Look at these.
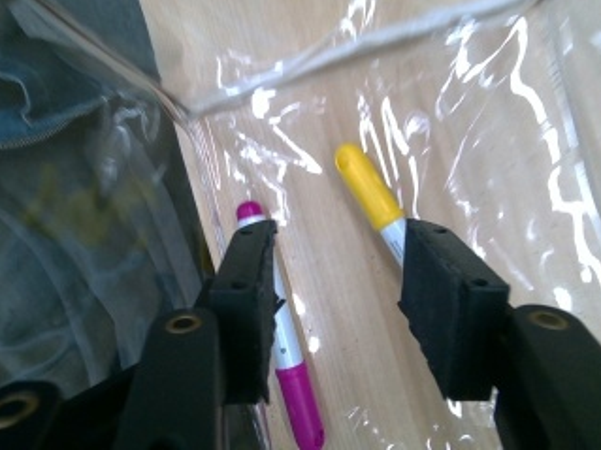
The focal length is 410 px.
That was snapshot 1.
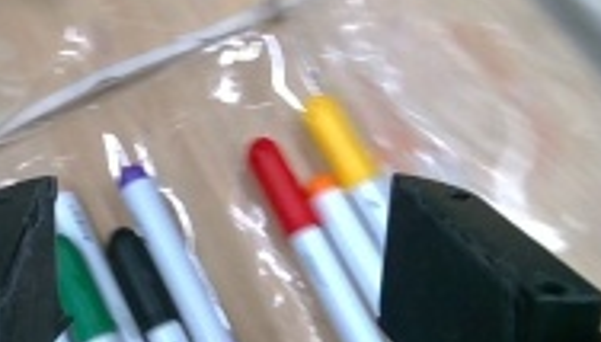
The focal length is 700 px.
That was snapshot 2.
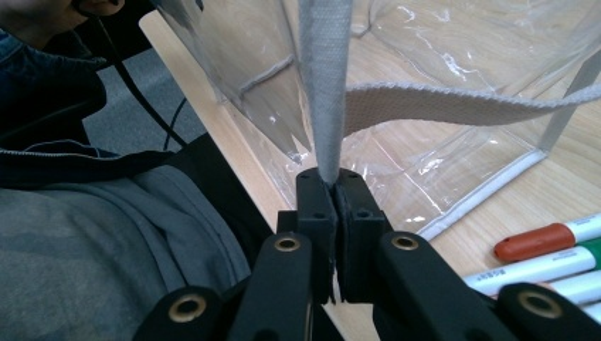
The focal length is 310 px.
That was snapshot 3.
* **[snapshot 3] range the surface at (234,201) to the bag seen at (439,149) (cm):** 20.1
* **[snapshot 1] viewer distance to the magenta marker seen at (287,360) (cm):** 21.0
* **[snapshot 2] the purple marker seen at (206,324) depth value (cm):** 27.3
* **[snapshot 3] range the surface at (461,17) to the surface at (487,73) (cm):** 9.7
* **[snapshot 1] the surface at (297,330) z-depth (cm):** 22.4
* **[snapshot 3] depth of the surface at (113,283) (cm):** 20.8
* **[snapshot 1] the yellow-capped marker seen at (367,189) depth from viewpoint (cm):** 20.7
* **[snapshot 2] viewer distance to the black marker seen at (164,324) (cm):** 27.0
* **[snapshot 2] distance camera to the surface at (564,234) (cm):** 32.3
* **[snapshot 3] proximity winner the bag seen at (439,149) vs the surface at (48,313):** surface at (48,313)
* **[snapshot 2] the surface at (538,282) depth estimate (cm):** 7.8
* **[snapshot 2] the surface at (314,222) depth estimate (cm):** 29.9
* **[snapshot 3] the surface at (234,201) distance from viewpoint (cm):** 31.7
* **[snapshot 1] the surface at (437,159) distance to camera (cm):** 21.4
